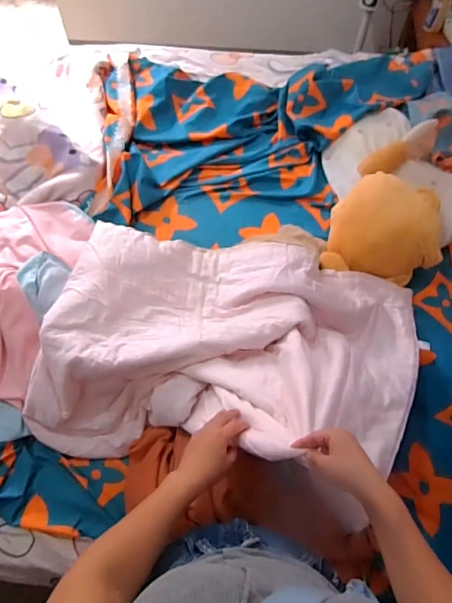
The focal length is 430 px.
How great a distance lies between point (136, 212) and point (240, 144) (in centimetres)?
45.6

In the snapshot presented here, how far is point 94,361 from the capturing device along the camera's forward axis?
82.9 centimetres

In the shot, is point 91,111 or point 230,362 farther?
point 91,111

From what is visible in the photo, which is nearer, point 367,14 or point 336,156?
point 336,156

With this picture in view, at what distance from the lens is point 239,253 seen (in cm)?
107.0

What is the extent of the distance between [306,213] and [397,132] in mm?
367

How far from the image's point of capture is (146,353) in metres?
0.824

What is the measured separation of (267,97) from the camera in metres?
1.541

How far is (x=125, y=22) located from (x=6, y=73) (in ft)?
3.095

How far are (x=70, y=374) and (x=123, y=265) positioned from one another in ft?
0.892

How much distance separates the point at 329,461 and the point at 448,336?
743 millimetres

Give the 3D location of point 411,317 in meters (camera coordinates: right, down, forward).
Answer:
(0.468, 0.042, 1.100)

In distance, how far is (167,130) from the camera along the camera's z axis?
1470 mm

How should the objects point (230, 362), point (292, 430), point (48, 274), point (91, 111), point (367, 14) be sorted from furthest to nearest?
1. point (367, 14)
2. point (91, 111)
3. point (48, 274)
4. point (230, 362)
5. point (292, 430)

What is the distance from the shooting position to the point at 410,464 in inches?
37.09

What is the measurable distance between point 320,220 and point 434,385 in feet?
1.836

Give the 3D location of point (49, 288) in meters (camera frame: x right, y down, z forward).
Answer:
(-0.411, -0.029, 0.986)

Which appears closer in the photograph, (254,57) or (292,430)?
(292,430)

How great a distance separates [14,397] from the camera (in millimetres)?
919

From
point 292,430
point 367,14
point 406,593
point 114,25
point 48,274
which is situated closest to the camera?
point 406,593

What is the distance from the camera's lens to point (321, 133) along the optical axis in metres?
1.395

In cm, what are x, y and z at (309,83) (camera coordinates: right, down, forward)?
(27.2, -71.0, 143.8)

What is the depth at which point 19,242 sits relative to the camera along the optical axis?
1.045 m
